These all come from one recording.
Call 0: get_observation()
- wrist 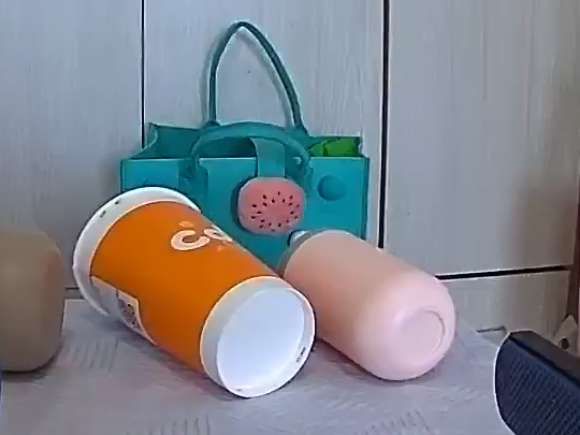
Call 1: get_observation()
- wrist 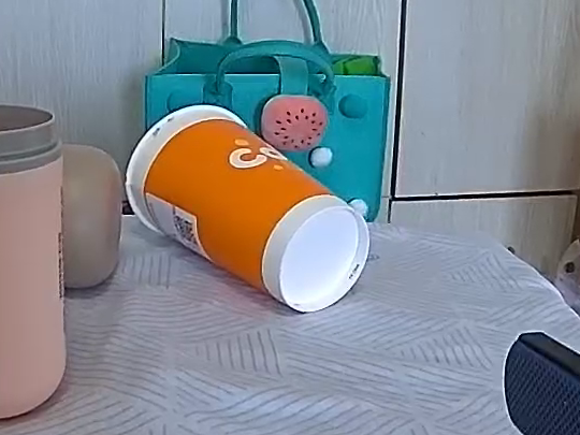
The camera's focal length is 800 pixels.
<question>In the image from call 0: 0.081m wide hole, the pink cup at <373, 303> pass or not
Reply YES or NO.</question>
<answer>YES</answer>
